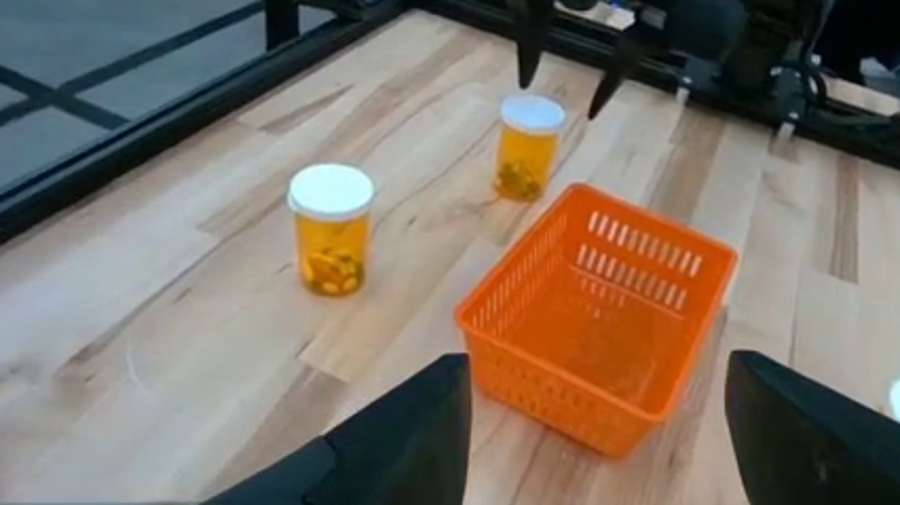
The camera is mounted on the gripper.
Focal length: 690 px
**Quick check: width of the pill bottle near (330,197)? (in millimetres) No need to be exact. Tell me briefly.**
That'd be about 37 mm.

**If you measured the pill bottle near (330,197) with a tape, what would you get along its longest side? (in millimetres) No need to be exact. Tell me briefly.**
around 75 mm

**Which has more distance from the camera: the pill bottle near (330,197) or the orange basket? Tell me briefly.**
Farther: the orange basket

